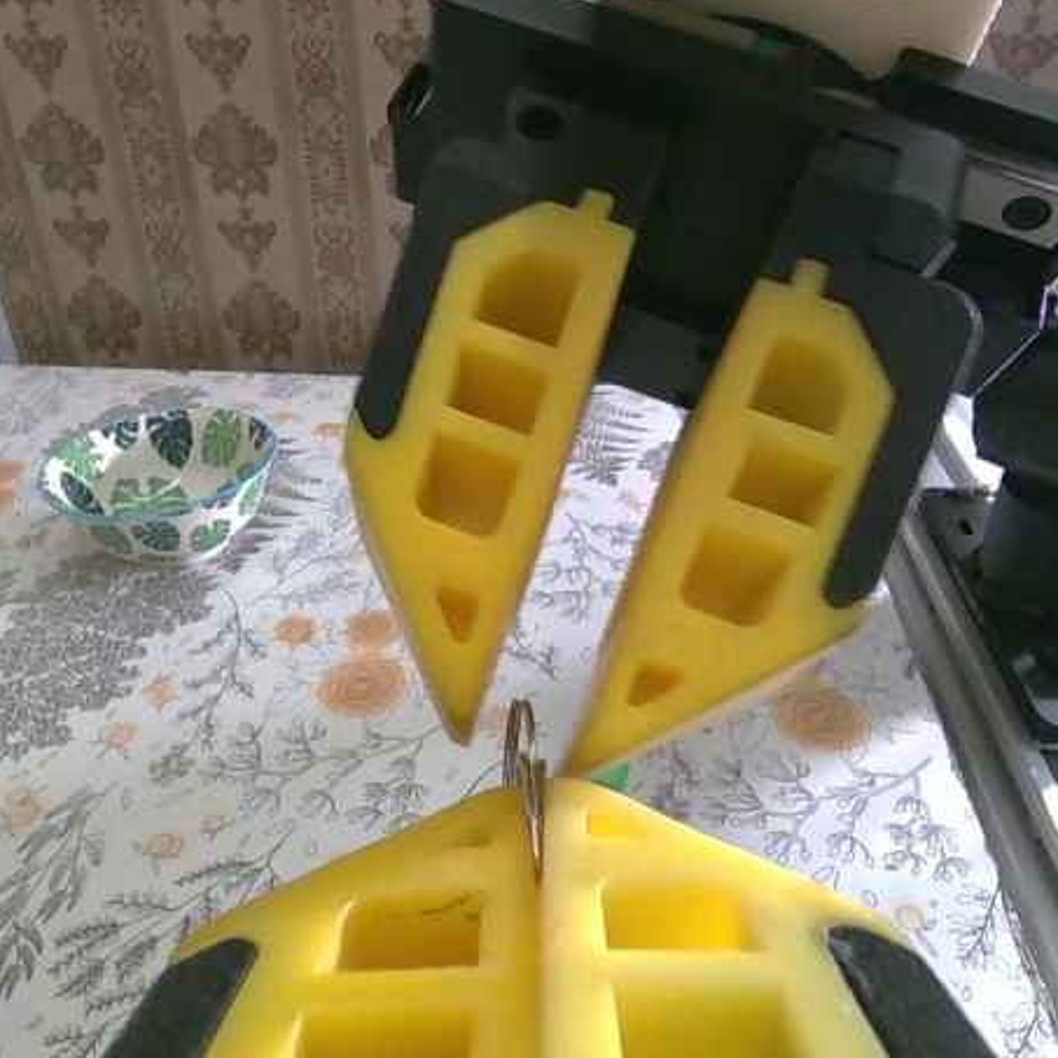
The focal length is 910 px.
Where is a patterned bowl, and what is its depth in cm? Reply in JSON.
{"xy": [159, 486], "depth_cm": 53.3}
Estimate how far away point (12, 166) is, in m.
0.718
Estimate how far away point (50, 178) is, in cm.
72.0
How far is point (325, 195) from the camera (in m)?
0.700
